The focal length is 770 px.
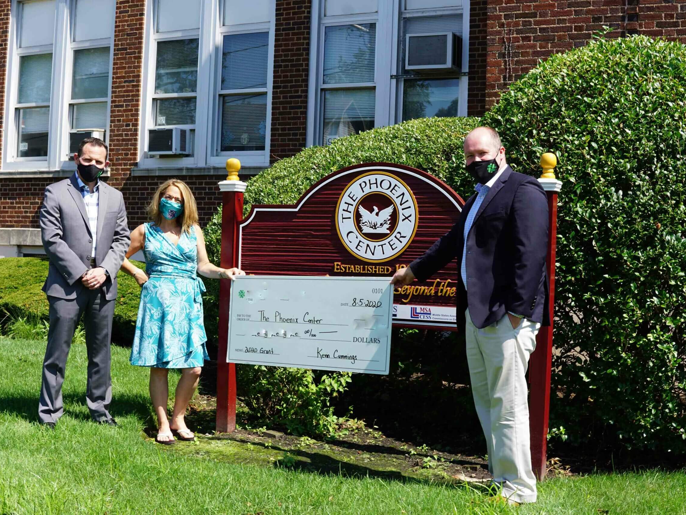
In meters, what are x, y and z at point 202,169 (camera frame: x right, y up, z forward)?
(-1.96, 1.23, 10.74)

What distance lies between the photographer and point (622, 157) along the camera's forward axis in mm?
4769

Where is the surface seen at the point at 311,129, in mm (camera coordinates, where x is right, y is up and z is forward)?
(-413, 1692, 10243)

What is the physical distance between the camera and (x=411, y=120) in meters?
7.26

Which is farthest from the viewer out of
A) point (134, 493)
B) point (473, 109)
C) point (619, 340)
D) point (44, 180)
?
point (44, 180)

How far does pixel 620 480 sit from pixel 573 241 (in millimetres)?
1416

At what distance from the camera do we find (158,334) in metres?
5.05

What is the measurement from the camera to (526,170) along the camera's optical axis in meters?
5.07

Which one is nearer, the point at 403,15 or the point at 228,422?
the point at 228,422

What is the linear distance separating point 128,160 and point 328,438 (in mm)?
7126

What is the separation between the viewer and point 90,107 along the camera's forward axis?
11.9 meters

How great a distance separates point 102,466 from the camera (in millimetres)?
4261

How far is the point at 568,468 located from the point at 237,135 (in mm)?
7321

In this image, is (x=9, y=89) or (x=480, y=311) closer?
(x=480, y=311)

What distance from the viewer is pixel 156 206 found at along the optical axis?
5119 millimetres

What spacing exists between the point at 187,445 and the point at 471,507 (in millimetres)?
2163

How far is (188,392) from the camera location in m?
5.17

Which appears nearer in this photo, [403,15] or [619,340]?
[619,340]

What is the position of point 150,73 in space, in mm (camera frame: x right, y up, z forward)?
(-2821, 2703, 11277)

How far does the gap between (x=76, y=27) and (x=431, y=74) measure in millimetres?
5927

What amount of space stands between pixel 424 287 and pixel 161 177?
6927 mm

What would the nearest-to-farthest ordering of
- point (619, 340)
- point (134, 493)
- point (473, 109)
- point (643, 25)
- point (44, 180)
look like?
point (134, 493) → point (619, 340) → point (643, 25) → point (473, 109) → point (44, 180)

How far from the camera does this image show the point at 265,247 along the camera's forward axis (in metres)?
5.45
